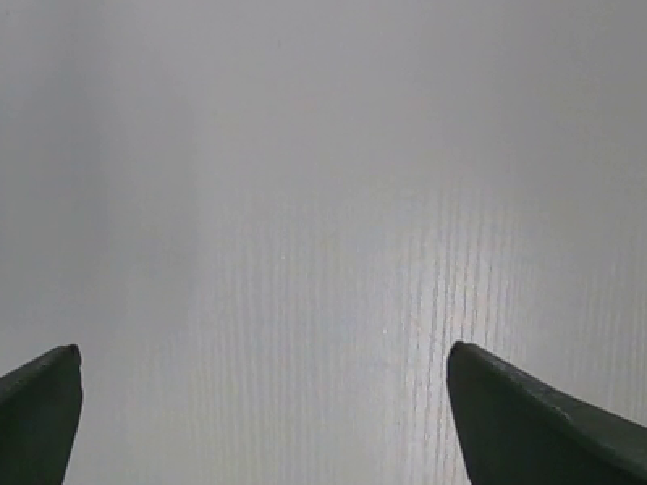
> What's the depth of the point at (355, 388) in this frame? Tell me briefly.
The point at (355, 388) appears at a camera distance of 28.2 cm.
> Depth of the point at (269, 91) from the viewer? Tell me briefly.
The point at (269, 91) lies at roughly 26.6 cm from the camera.
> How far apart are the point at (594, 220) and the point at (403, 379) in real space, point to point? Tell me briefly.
The Euclidean distance from the point at (594, 220) to the point at (403, 379) measures 11.3 cm.
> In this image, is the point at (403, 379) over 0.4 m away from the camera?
No
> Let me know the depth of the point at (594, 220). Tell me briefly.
The z-distance from the camera to the point at (594, 220) is 29.8 cm.
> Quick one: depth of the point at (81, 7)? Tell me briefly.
Looking through the camera, the point at (81, 7) is about 25.0 cm away.
